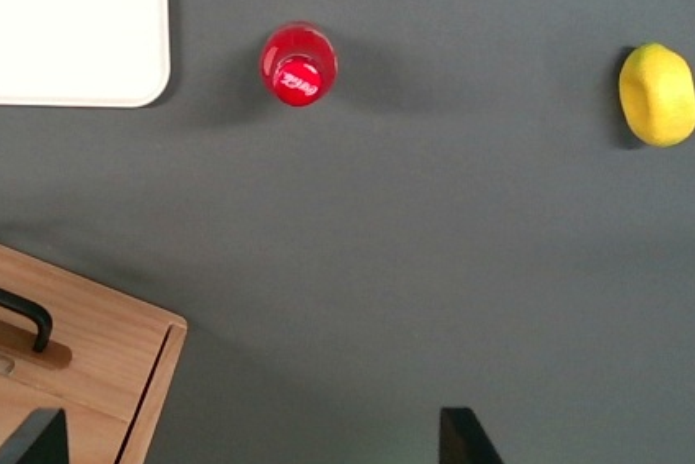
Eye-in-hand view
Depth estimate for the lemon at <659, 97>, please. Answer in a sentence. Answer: The lemon at <659, 97> appears at a camera distance of 484 mm.
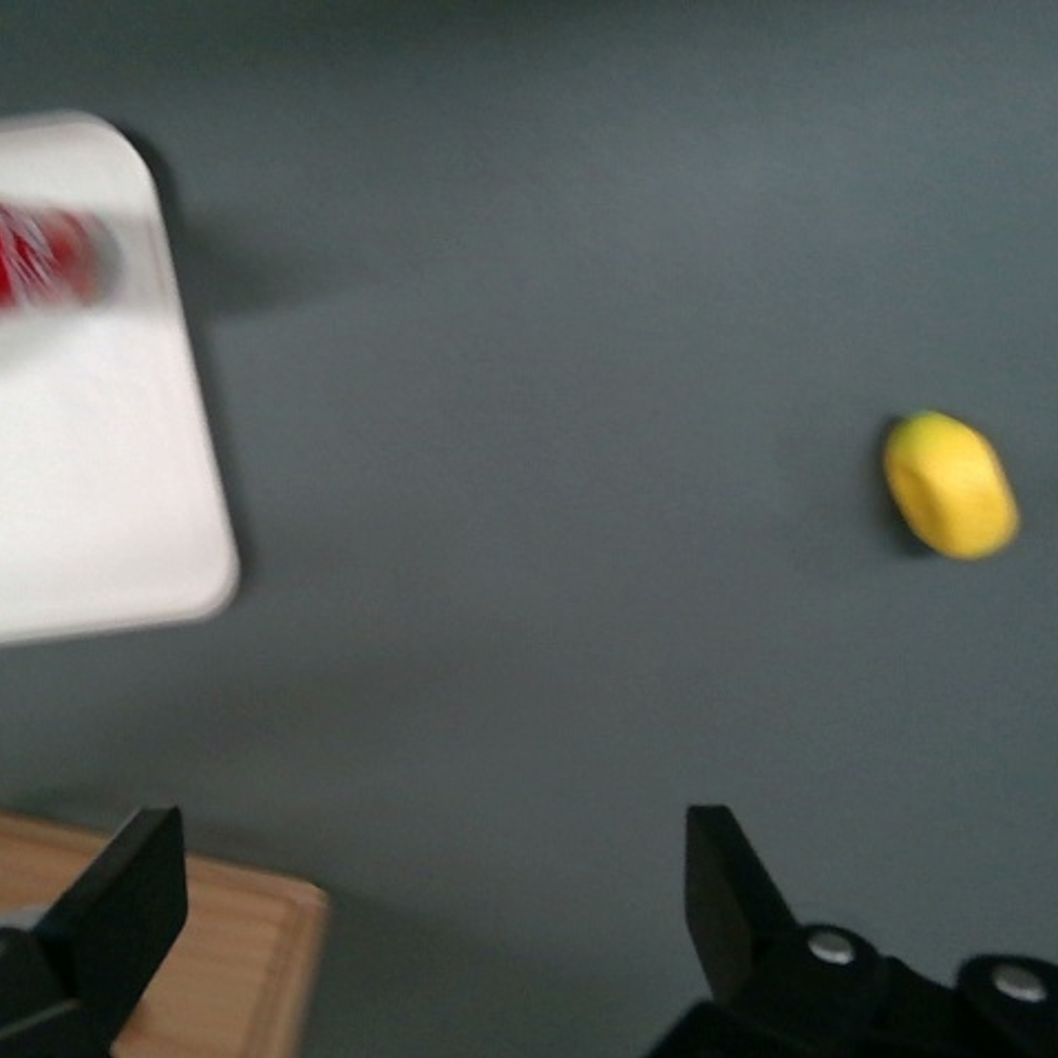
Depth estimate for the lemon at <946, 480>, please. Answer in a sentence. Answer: The lemon at <946, 480> appears at a camera distance of 436 mm.
